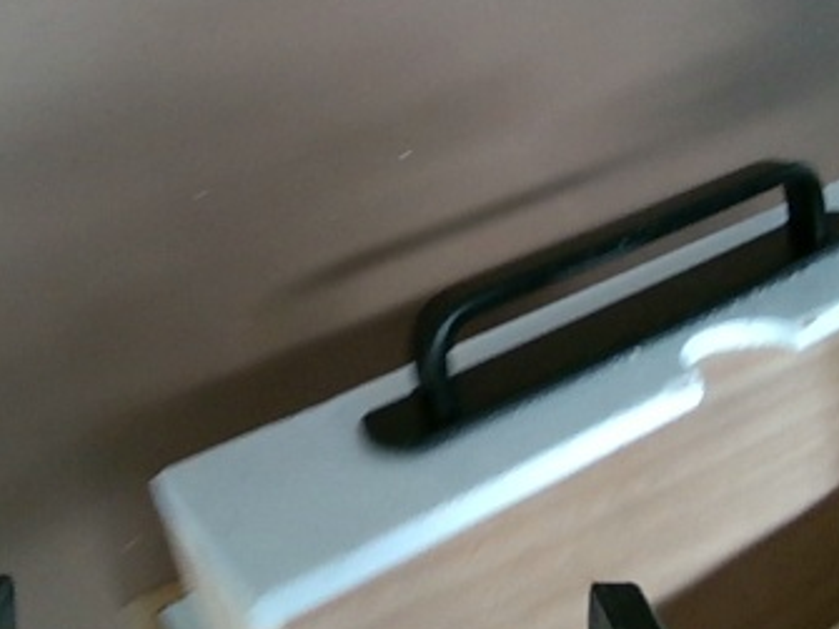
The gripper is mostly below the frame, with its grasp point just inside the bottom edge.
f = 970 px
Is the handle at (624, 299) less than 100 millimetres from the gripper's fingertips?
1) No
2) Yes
1) No
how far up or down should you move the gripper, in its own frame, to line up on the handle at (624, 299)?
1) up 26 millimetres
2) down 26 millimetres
1) up 26 millimetres
